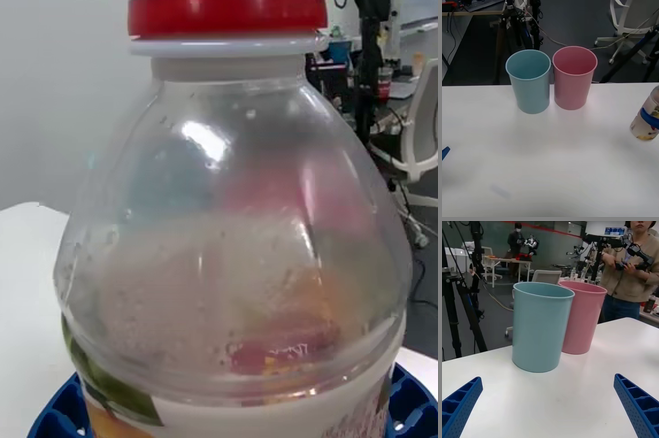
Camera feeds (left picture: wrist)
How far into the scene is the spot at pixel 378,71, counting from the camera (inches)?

34.0 inches.

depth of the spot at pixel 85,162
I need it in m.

1.772 metres.

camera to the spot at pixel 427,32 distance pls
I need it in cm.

357.4 centimetres.

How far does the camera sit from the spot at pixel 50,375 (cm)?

55.0 centimetres.

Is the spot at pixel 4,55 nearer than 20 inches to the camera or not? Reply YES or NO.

NO.

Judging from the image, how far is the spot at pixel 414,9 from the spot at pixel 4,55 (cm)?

288.6 centimetres.

